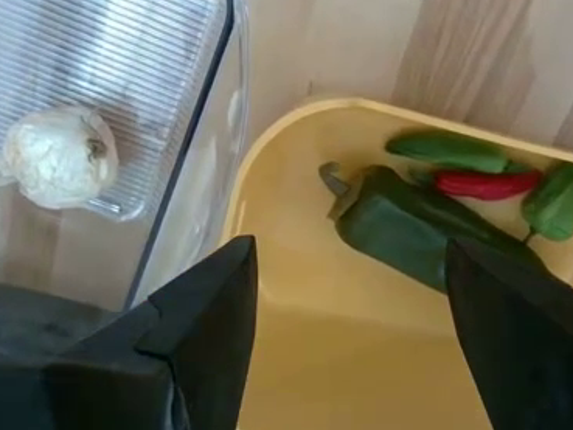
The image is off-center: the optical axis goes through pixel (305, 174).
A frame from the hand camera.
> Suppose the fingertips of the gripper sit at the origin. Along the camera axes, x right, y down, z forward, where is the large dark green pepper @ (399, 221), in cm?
(3.1, 0.1, 11.2)
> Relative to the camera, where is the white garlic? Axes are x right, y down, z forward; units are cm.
(-9.8, -0.6, 19.7)
